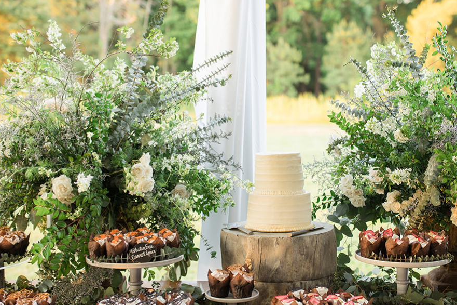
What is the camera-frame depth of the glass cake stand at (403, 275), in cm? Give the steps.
Edges: (354, 254), (449, 263)
Physical span parallel to the image plane ≈ 26.4 cm
Apparent span = √((449 − 354)² + (263 − 254)²) = 95 px
Focal length ≈ 610 px
Distance from the camera = focal length × physical span / apparent span = 610 × 26.4 / 95 = 169.5 cm
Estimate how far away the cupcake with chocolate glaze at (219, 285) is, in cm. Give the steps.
Edges: (219, 268), (219, 298)
Physical span parallel to the image plane ≈ 7.7 cm
Apparent span = 298 − 268 = 30 px
Distance from the camera = focal length × physical span / apparent span = 610 × 7.7 / 30 = 156.6 cm
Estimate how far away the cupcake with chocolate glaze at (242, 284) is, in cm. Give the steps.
Edges: (241, 271), (241, 298)
Physical span parallel to the image plane ≈ 7.3 cm
Apparent span = 298 − 271 = 27 px
Distance from the camera = focal length × physical span / apparent span = 610 × 7.3 / 27 = 164.9 cm
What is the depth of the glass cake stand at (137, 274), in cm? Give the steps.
Edges: (85, 259), (183, 257)
Physical span parallel to the image plane ≈ 26.6 cm
Apparent span = √((183 − 85)² + (259 − 257)²) = 98 px
Distance from the camera = focal length × physical span / apparent span = 610 × 26.6 / 98 = 165.6 cm
